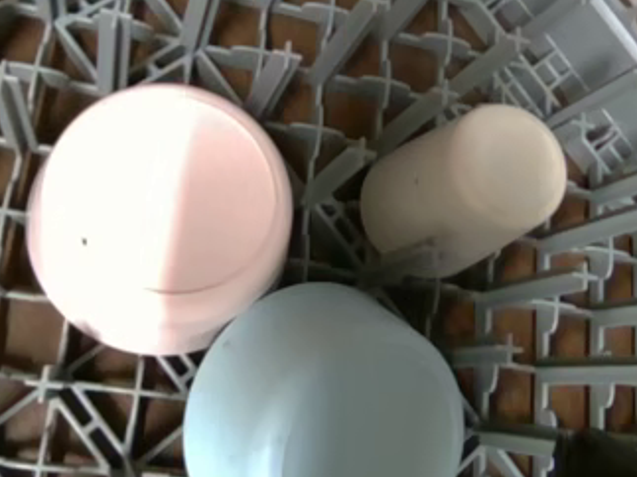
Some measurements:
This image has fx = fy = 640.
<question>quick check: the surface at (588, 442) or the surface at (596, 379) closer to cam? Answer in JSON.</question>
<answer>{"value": "surface at (588, 442)"}</answer>
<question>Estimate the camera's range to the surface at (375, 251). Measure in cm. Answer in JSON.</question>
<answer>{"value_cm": 35.5}</answer>
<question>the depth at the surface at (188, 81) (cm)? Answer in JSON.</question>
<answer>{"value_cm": 34.3}</answer>
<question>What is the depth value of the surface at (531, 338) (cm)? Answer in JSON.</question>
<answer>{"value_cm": 38.9}</answer>
